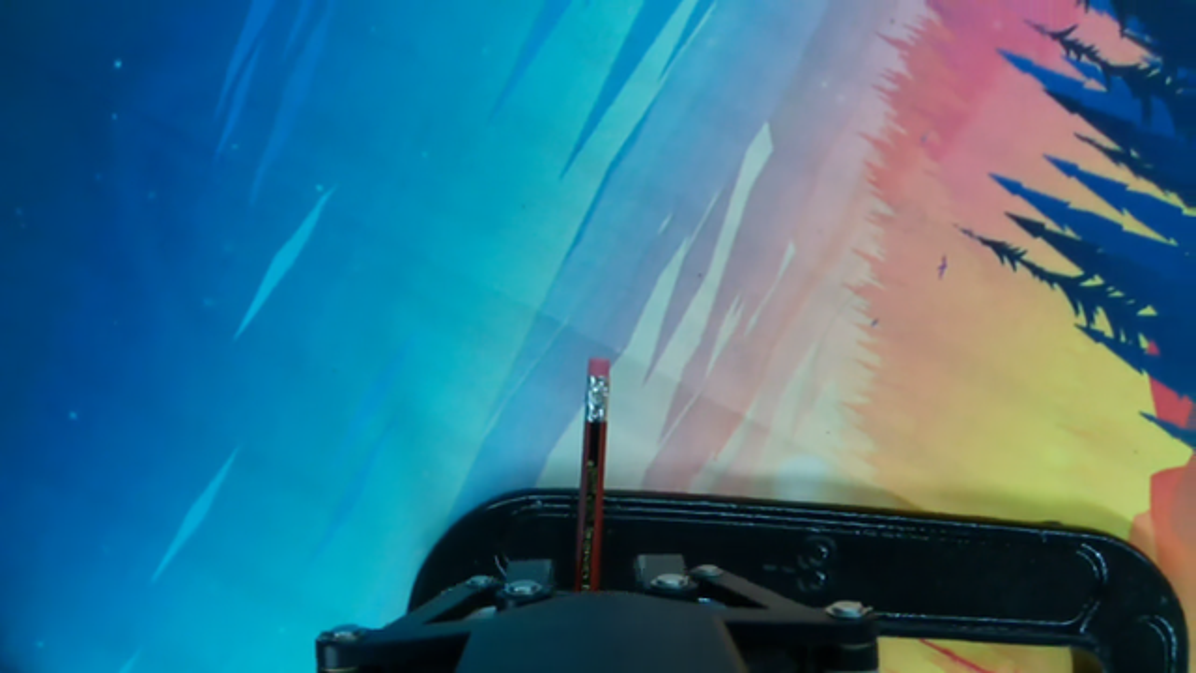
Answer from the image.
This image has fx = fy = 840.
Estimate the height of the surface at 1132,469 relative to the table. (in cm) 0.0
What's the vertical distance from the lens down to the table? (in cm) 32.5
